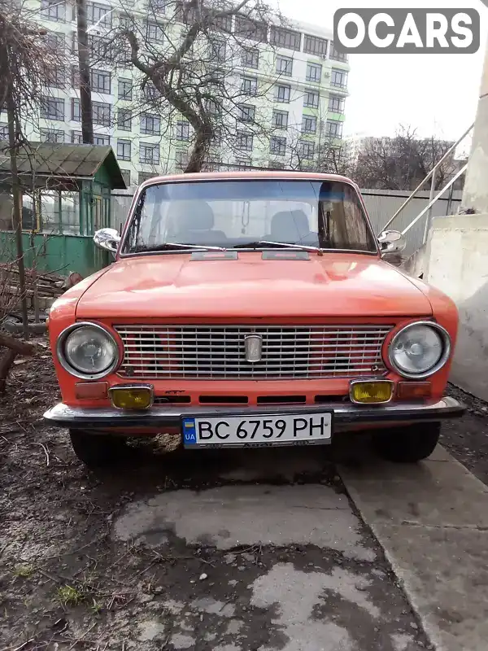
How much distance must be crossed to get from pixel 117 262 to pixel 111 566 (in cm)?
184

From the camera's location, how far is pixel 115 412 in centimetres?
232

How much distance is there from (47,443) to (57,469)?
0.43 metres

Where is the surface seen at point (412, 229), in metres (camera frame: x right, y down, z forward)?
(7.22, -4.12, 20.73)

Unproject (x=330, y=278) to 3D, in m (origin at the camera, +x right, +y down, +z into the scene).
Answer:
(0.46, -0.25, 2.57)

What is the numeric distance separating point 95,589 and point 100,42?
49.2 ft

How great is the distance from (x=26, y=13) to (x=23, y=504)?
423 cm

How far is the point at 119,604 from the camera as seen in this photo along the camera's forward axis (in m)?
1.90

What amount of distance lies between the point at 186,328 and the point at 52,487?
1.34m

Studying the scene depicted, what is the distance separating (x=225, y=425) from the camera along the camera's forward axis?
2.29 m

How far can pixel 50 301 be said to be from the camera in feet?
26.9

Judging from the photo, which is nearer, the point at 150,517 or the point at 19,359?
the point at 150,517

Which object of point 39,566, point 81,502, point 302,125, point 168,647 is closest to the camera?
point 168,647

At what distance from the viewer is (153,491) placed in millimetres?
2713

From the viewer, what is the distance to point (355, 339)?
2.34 meters

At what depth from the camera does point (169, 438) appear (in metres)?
3.42

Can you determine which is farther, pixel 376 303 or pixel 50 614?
pixel 376 303

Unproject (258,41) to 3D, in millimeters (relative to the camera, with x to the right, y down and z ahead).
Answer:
(425, -8479, 14461)

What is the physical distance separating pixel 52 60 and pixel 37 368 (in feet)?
9.79

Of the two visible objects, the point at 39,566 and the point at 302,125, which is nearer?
the point at 39,566

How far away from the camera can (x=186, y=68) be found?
13.0 metres

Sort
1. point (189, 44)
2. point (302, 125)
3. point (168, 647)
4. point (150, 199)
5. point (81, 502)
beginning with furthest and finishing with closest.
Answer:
point (302, 125)
point (189, 44)
point (150, 199)
point (81, 502)
point (168, 647)

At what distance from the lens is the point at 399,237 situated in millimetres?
3660
